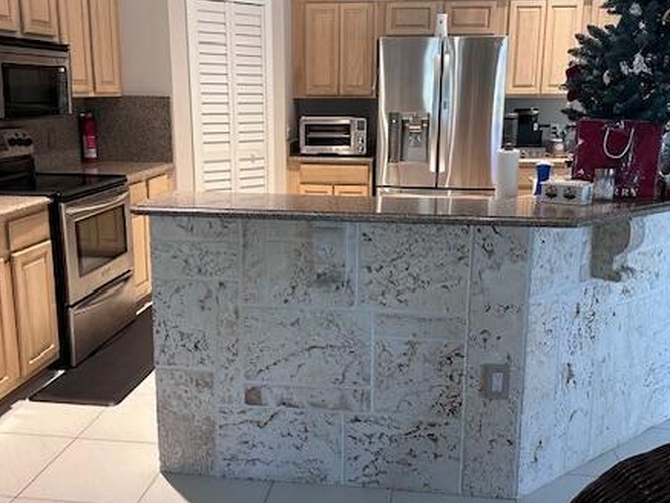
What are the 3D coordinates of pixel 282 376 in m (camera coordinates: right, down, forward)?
(-0.19, 0.45, 2.40)

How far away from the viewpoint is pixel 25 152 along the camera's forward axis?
155 inches

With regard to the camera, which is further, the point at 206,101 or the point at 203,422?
the point at 206,101

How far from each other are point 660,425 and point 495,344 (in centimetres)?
115

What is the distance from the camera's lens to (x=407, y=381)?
2349 millimetres

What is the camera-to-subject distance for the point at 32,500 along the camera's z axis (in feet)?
7.82

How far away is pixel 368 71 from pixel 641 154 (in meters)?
3.29

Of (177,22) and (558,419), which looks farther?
(177,22)

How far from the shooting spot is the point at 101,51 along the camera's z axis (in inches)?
172

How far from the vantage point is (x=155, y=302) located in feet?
7.91

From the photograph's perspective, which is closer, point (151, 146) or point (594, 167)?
point (594, 167)

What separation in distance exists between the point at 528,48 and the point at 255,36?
7.16 feet

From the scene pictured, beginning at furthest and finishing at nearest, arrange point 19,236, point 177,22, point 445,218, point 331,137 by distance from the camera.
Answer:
point 331,137 > point 177,22 > point 19,236 > point 445,218

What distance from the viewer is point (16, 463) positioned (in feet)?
8.58

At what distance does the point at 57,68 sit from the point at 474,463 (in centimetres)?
310

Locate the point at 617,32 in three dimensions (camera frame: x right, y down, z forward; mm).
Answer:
(1106, -857, 2570)

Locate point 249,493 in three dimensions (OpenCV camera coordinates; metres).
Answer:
(-0.31, 0.87, 2.43)

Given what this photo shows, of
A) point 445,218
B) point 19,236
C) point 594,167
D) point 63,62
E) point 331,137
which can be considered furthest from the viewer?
point 331,137

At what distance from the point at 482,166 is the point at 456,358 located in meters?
3.04

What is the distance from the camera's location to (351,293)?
2.31m

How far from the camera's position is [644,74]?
2541 mm

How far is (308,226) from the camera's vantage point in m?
2.25

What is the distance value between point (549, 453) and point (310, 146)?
3477 mm
